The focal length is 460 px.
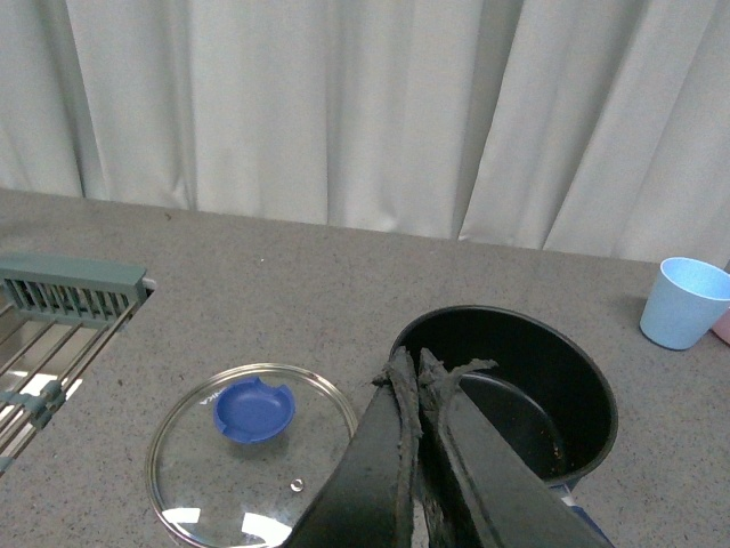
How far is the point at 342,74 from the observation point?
572mm

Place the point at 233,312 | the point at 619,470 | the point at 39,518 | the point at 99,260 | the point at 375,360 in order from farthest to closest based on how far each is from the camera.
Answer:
the point at 99,260, the point at 233,312, the point at 375,360, the point at 619,470, the point at 39,518

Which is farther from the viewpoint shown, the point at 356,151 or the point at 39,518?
the point at 356,151

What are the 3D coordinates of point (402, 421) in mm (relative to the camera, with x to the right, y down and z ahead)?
(6, 23, 75)

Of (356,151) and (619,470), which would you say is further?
(356,151)

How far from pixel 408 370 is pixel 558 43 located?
0.542m

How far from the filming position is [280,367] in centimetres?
44.0

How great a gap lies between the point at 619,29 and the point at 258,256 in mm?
509

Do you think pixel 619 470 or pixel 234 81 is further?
pixel 234 81

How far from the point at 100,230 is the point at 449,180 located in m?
0.497

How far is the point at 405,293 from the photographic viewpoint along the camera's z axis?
0.563 m

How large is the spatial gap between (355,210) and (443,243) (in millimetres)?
138

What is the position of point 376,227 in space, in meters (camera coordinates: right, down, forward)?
(0.019, -0.081, 0.688)

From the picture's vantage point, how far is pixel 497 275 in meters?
0.610

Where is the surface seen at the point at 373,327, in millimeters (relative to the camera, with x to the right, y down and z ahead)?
(10, 51, 509)

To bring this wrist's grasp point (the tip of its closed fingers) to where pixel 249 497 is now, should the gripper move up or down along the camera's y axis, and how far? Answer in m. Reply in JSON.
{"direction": "down", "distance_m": 0.144}

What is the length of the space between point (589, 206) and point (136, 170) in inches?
25.57

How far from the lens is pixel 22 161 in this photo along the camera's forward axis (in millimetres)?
689

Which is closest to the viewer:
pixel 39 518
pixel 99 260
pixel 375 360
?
pixel 39 518

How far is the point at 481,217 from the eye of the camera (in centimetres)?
64.5

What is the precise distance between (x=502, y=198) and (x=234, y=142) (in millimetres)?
377

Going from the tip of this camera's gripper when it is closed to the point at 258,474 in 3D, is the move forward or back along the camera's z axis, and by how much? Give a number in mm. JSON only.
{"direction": "forward", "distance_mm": 255}

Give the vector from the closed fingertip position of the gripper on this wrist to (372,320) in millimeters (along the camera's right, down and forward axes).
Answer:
(-1, 26, 417)

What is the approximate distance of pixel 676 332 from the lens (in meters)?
0.494

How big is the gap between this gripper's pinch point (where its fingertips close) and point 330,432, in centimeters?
31.5

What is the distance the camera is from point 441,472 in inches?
2.97

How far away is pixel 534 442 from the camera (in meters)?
0.391
